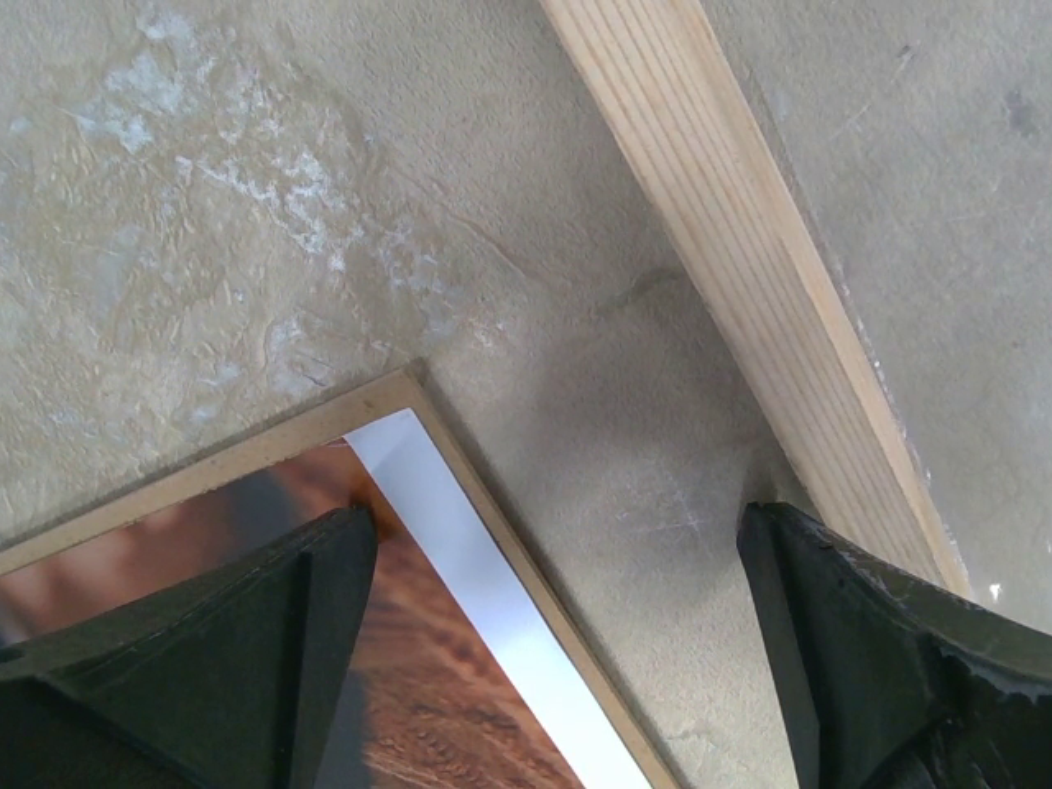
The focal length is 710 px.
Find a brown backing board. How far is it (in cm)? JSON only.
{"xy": [643, 50], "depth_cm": 10.4}
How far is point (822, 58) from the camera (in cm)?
11.3
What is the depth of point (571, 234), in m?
0.127
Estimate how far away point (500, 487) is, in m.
0.152
